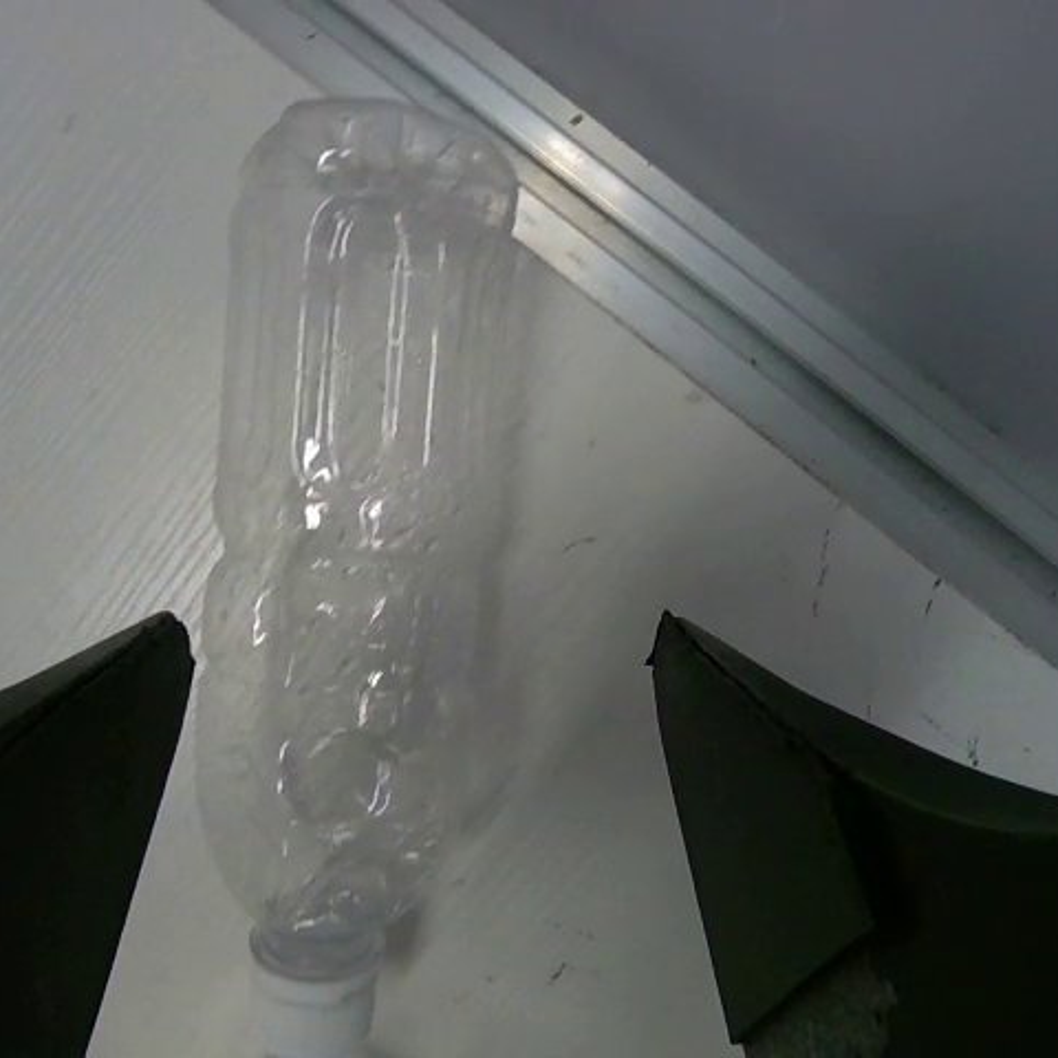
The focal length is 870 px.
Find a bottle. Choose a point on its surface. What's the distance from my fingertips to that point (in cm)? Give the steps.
Where the fingertips would meet: pixel (420, 638), depth ≈ 14.9 cm
Bottle: pixel (351, 737), depth ≈ 23.0 cm
Ahead = object depth − fingertip depth = 23.0 − 14.9 = 8.1 cm
Right of the fingertips ≈ -2.2 cm
Down from the fingertips ≈ 3.5 cm
Straight-line distance = √(ahead² + right² + down²) = √(8.1² + (-2.2)² + 3.5²) = 9.1 cm
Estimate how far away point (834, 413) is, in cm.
24.7
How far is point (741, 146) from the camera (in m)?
0.228
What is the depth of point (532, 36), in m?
0.245
